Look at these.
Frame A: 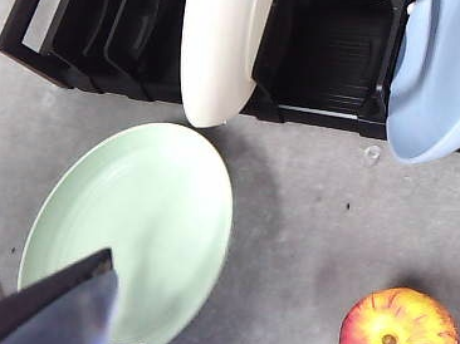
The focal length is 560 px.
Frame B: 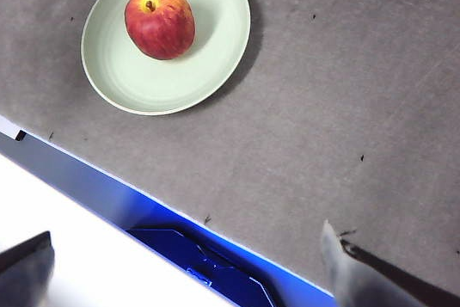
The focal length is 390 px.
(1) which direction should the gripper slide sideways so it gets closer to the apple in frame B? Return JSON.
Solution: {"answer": "left"}
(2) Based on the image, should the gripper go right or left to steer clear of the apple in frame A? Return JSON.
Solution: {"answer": "left"}
